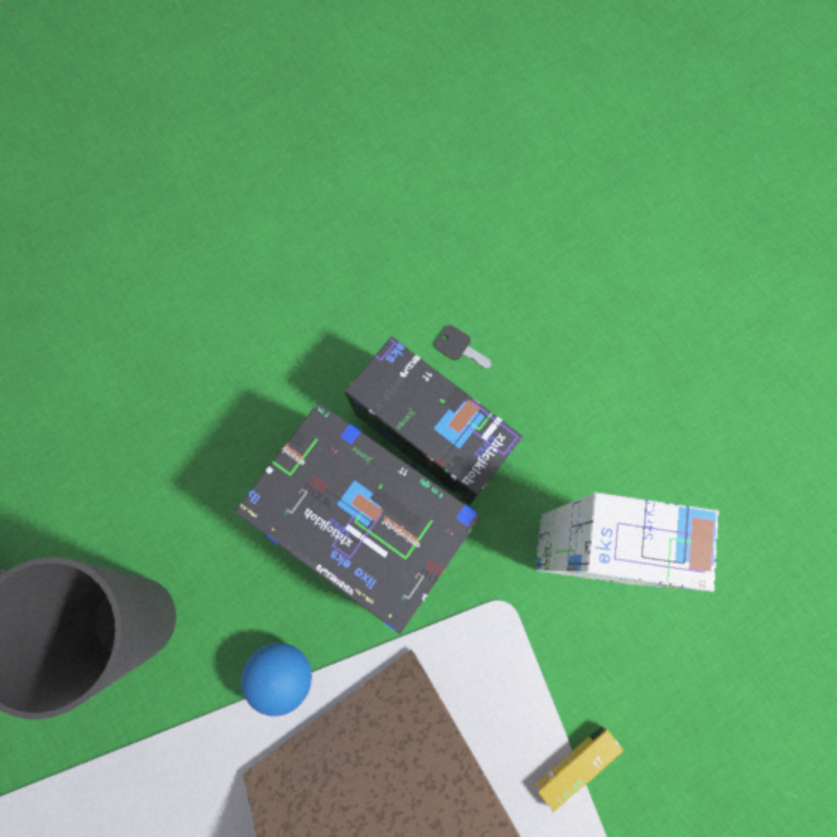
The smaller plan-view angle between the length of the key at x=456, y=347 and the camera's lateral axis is 34°.
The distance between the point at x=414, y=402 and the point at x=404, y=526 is 7.7 cm.
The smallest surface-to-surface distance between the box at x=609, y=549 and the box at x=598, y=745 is 9.0 cm.
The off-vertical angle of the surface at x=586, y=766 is 90°.
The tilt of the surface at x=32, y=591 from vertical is 6°.
